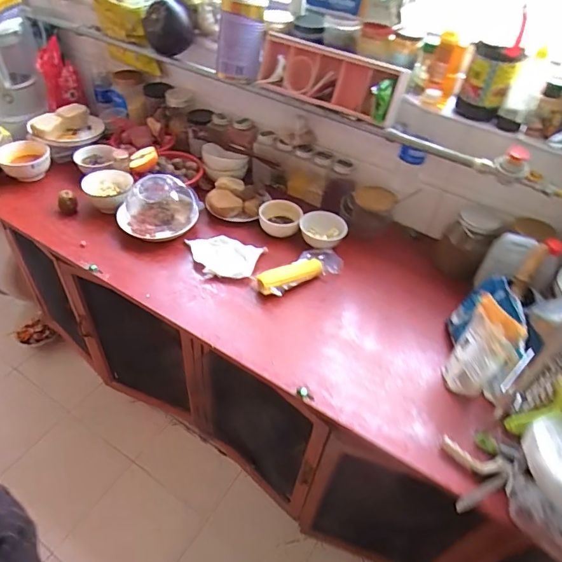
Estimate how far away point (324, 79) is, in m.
0.918
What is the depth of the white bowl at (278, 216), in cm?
107.4
